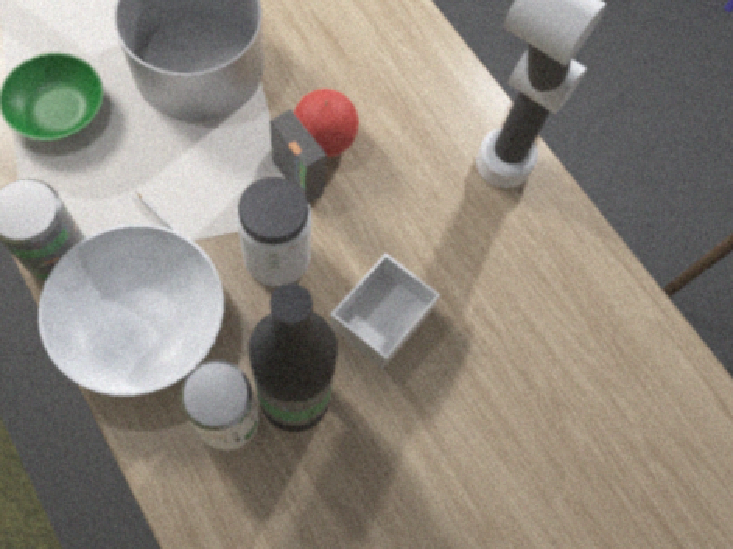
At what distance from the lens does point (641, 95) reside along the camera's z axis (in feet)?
6.979

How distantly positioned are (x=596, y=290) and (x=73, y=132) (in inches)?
24.99

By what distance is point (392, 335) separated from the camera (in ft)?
2.729

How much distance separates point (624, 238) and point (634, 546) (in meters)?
1.299

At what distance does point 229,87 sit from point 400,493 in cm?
50.0

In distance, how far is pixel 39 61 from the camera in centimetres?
90.1

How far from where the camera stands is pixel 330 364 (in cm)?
61.8

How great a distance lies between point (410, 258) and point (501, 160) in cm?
15.9

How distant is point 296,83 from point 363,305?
12.20 inches

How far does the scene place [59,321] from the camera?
78.0cm

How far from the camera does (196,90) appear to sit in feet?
2.814

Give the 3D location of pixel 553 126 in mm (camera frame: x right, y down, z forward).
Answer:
(506, -401, 2066)

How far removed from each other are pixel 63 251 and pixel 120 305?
0.087 metres

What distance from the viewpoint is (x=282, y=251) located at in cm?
75.2

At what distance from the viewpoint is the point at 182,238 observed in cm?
80.0

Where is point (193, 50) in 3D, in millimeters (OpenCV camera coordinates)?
(-220, -285, 951)

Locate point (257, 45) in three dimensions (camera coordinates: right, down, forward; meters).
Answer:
(-0.127, -0.266, 0.874)

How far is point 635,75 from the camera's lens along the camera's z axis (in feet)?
7.059
